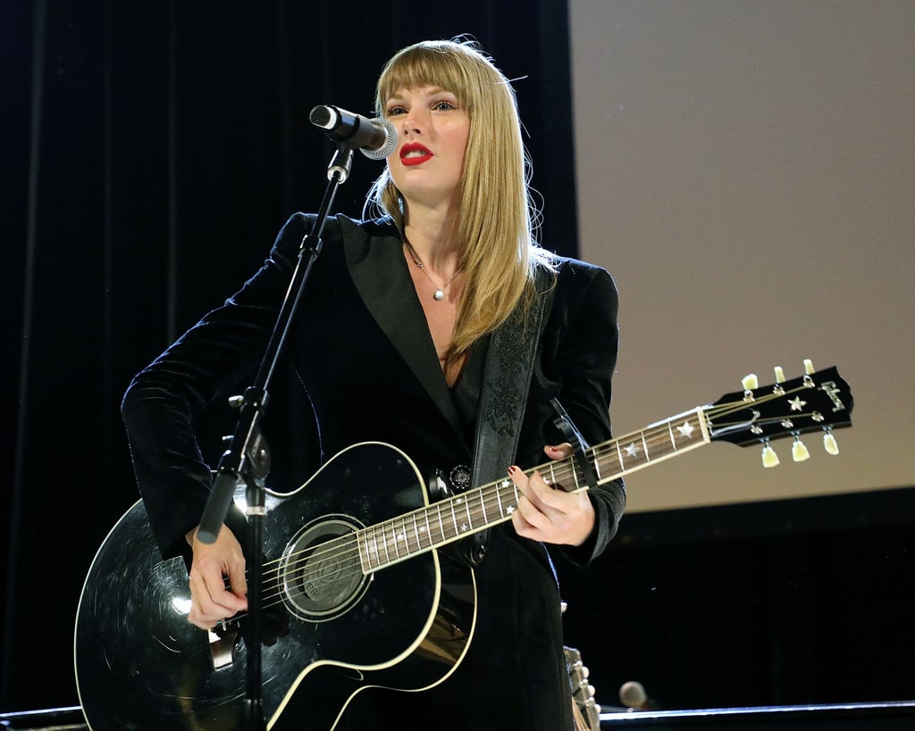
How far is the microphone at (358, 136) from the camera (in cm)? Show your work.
Opposite edges: (309, 119), (397, 142)
Physical size across the view ≈ 12.0 cm
Apparent size = √((397 − 309)² + (142 − 119)²) = 91 px
Focal length ≈ 2230 px
Distance = focal length × physical size / apparent size = 2230 × 12.0 / 91 = 294.1 cm
